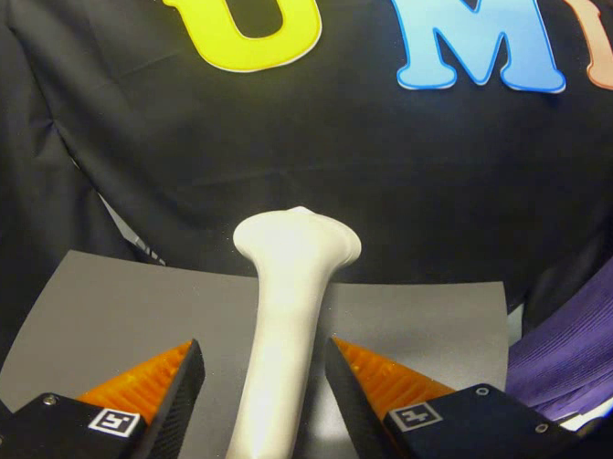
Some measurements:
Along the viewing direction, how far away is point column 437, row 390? approx. 9.4 cm
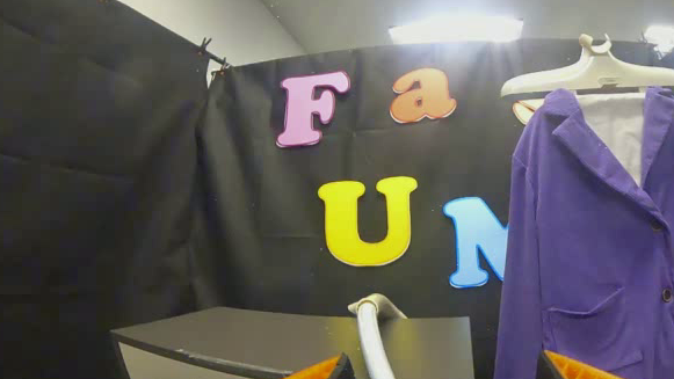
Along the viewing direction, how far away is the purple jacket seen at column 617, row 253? approx. 42.9 cm
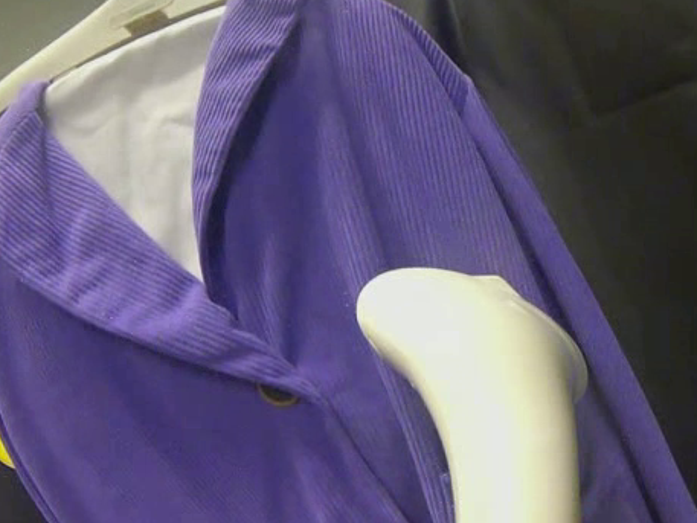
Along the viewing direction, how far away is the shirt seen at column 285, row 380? approx. 21.9 cm
